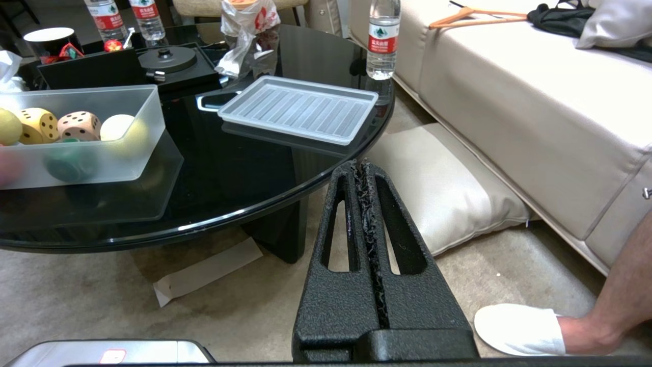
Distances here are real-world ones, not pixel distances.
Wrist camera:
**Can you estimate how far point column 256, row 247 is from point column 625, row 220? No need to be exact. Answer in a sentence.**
Point column 625, row 220 and point column 256, row 247 sit about 82 cm from each other.

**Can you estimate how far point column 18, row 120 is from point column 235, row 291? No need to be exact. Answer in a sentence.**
Point column 235, row 291 and point column 18, row 120 sit about 53 cm from each other.

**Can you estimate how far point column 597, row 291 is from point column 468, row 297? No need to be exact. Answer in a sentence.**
Point column 468, row 297 and point column 597, row 291 sit about 32 cm from each other.

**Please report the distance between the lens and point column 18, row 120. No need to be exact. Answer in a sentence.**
The camera sees point column 18, row 120 at a depth of 51 cm.

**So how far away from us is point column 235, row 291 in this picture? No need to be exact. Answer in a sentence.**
The camera is separated from point column 235, row 291 by 80 cm.

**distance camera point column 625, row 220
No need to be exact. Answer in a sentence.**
The distance between the lens and point column 625, row 220 is 64 cm.

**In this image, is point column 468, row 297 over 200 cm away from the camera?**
no

